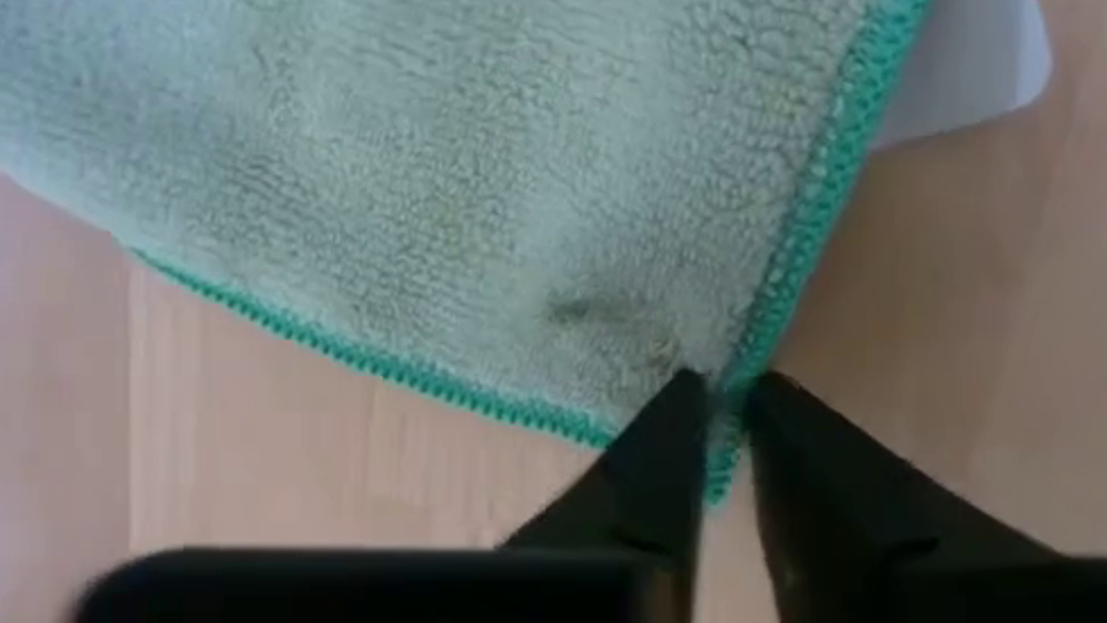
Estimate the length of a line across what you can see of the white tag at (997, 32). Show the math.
Actual span ~ 1.6 cm
Edges: (931, 4), (1050, 55)
Span in pixels = sqrt((1050 - 931)**2 + (55 - 4)**2) = 129 px
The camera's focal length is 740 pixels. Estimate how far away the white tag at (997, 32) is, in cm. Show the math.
Depth = focal length * actual span / span in pixels = 740 * 1.6 / 129 = 9.2 cm
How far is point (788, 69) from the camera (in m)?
0.099
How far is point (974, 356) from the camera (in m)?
0.098
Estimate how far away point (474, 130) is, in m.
0.108
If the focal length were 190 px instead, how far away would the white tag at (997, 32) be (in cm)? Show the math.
Depth = focal length * actual span / span in pixels = 190 * 1.6 / 129 = 2.4 cm
